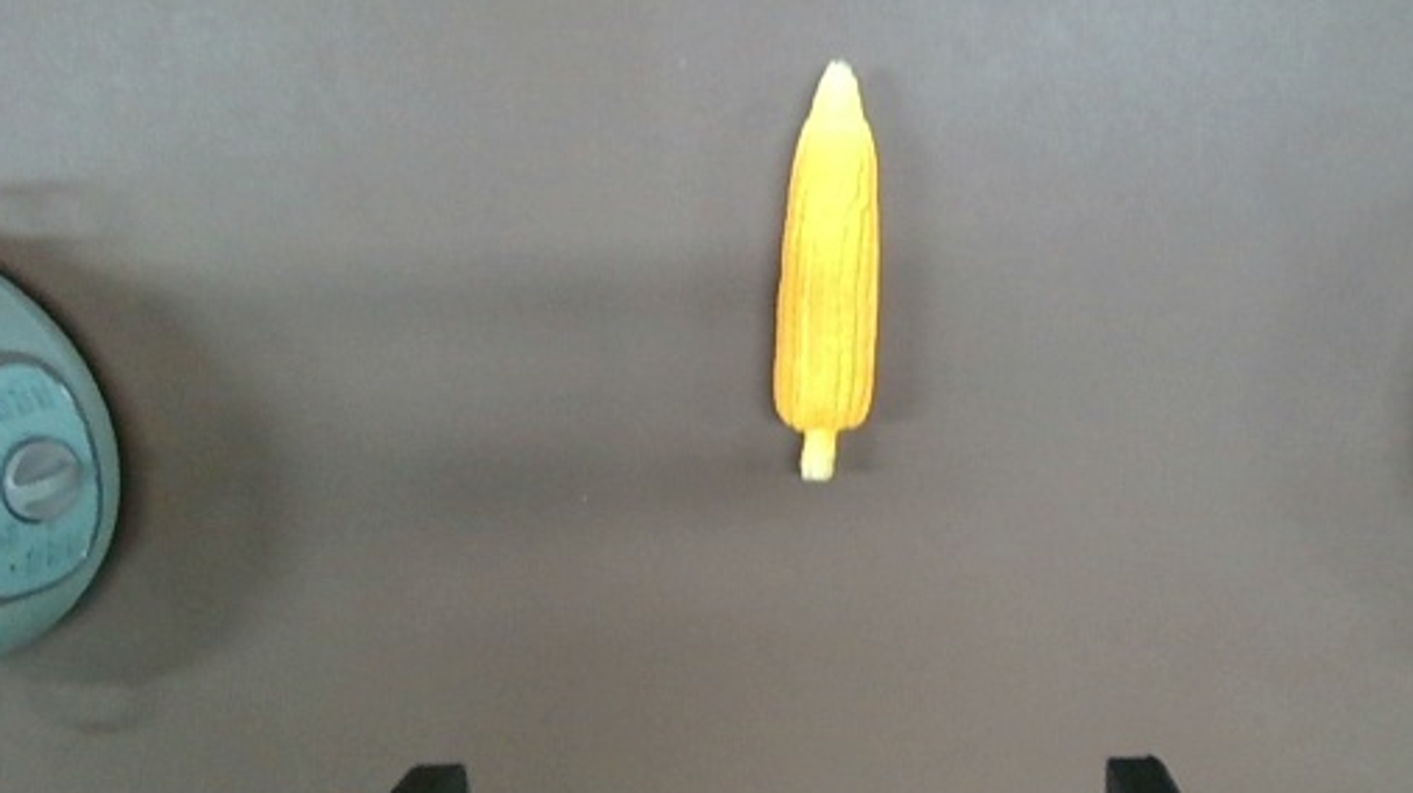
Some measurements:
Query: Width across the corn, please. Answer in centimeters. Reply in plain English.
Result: Approximately 4.6 cm.
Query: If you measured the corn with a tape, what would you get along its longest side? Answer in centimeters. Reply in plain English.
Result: around 20.8 cm
